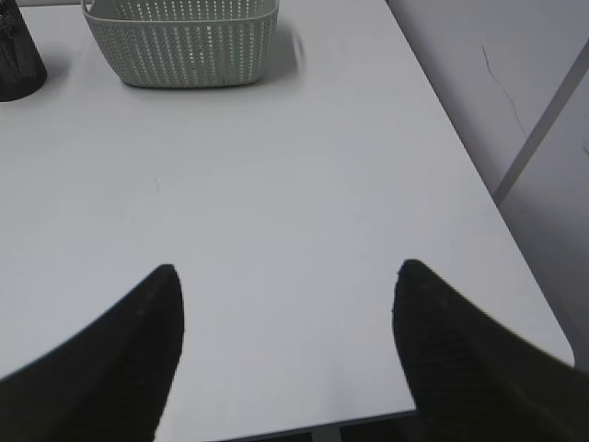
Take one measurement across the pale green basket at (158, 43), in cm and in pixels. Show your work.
Real size ≈ 17.5 cm
Edge pixels: (98, 43), (271, 43)
Size in pixels = 271 - 98 = 173 px
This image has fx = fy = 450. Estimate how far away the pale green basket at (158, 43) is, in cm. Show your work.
Depth = focal length * real size / size in pixels = 450 * 17.5 / 173 = 45.5 cm
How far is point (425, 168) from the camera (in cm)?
44.5
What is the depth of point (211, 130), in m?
0.47
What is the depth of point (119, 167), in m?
0.43
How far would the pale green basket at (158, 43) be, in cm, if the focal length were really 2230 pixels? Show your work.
Depth = focal length * real size / size in pixels = 2230 * 17.5 / 173 = 225.6 cm
